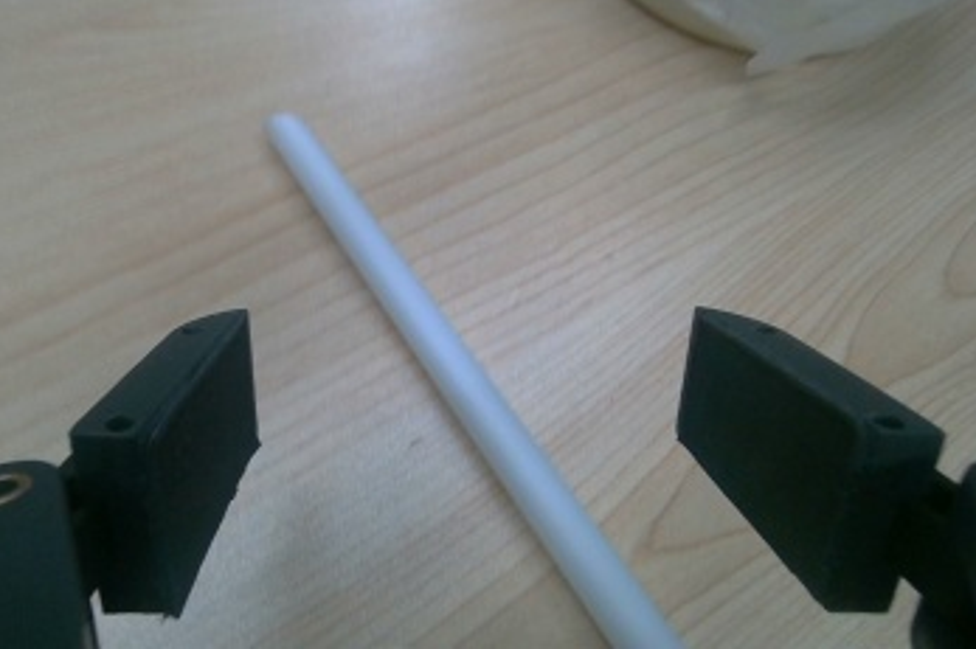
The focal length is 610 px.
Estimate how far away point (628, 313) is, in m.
0.171
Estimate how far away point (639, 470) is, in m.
0.150
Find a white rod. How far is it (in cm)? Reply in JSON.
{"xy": [631, 622], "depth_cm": 12.6}
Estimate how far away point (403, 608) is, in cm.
13.2
